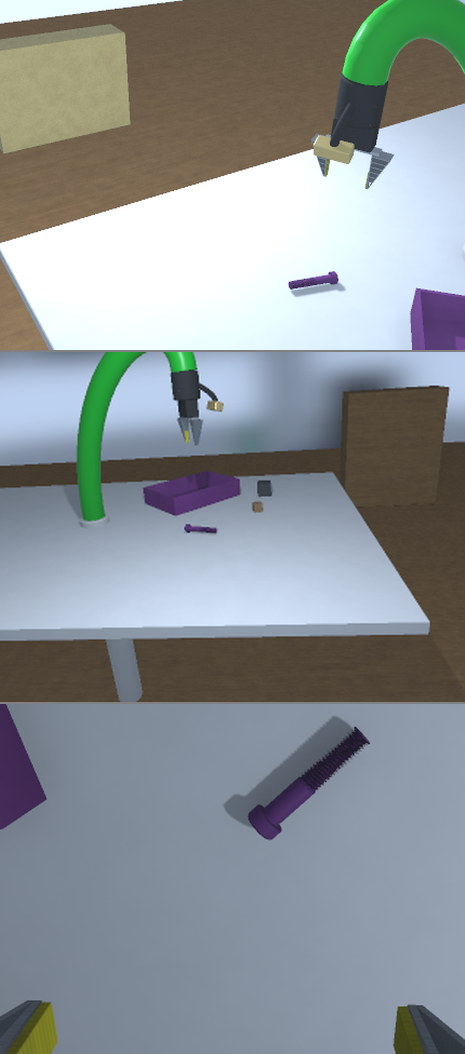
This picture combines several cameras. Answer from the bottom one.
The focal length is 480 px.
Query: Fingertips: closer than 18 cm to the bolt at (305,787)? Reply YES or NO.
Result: NO
